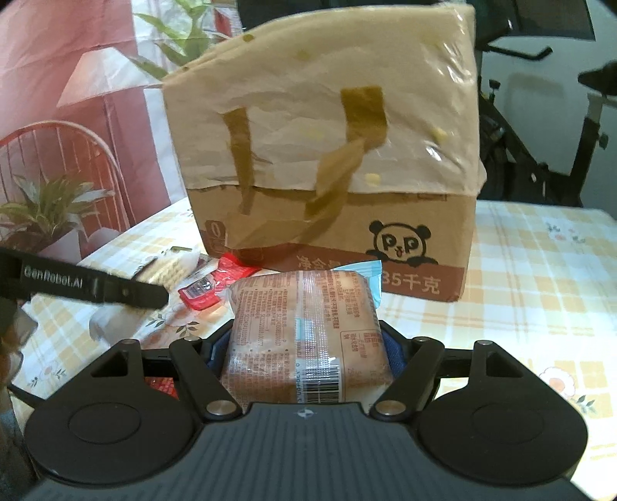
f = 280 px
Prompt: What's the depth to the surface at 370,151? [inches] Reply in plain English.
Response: From the viewpoint of this photo, the surface at 370,151 is 6.8 inches away.

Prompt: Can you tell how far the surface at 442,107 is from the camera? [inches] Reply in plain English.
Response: The range from the camera to the surface at 442,107 is 5.4 inches.

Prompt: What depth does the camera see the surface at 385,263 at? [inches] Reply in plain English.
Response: The range from the camera to the surface at 385,263 is 8.5 inches.

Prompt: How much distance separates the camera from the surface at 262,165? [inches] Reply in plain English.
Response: From the viewpoint of this photo, the surface at 262,165 is 8.7 inches away.

